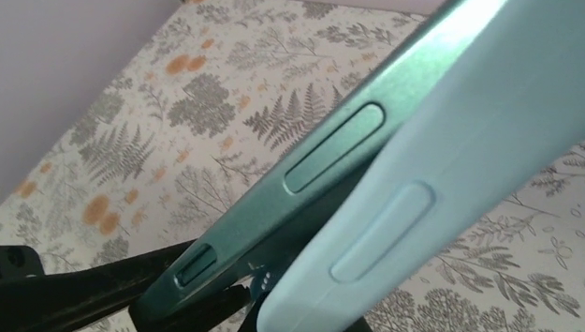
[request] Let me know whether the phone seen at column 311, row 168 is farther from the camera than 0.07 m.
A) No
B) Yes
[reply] A
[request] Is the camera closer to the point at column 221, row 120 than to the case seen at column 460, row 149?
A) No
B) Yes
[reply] A
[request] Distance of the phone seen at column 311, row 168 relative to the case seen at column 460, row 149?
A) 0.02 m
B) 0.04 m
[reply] A
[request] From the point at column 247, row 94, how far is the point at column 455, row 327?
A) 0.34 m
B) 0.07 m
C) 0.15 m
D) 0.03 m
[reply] A
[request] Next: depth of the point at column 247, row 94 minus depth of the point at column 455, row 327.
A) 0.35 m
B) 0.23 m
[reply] B
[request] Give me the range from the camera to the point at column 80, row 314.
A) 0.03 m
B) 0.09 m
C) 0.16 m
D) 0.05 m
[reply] B
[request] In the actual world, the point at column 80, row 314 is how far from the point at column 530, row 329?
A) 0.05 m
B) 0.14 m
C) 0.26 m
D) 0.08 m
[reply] C
